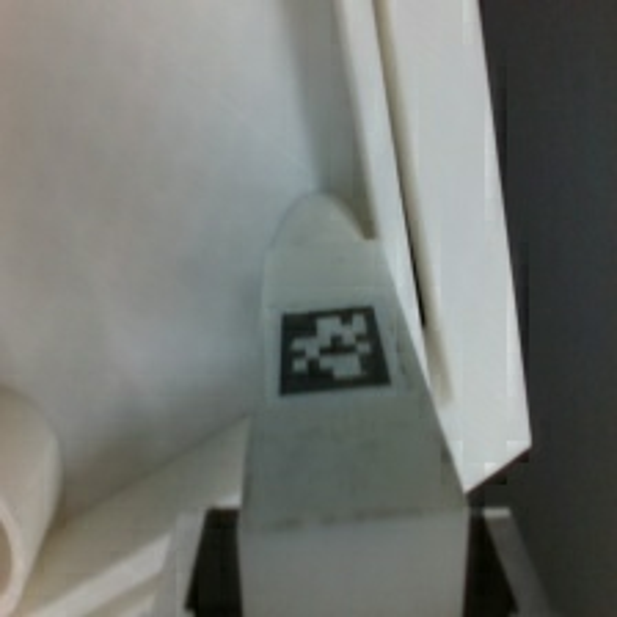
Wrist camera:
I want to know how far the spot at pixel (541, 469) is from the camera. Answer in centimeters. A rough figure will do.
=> About 17 cm
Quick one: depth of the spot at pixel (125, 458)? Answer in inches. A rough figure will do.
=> About 6 in
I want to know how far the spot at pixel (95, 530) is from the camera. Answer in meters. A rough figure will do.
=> About 0.14 m
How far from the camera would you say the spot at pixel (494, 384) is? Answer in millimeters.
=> About 126 mm
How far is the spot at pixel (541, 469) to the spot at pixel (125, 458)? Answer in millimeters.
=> About 151 mm
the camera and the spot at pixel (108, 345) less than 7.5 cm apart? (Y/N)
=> N
